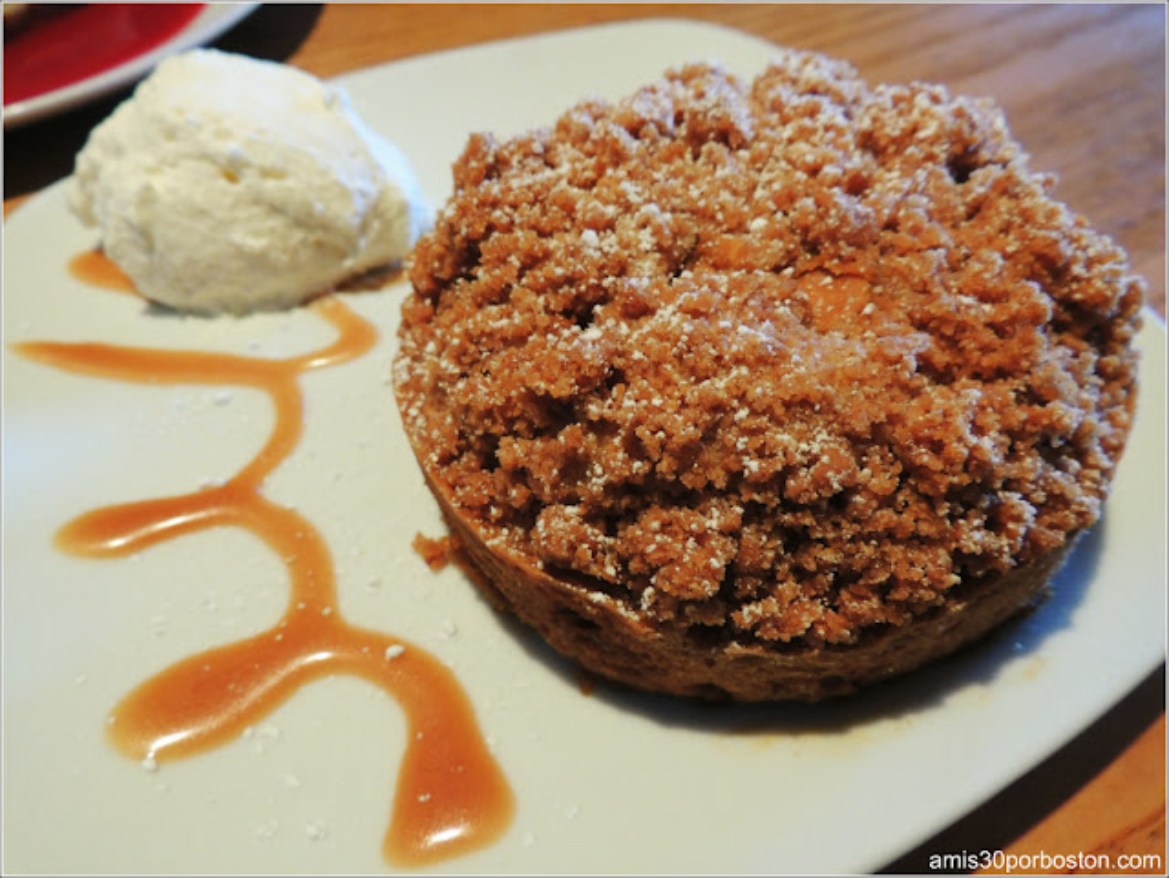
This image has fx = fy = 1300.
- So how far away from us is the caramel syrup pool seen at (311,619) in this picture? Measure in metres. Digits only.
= 0.202
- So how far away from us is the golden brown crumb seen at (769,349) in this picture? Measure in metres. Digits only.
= 0.168
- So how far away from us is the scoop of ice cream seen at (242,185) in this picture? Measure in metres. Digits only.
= 0.244
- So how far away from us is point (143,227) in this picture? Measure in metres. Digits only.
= 0.246
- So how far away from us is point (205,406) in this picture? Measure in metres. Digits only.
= 0.233
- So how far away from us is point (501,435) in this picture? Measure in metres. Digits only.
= 0.178
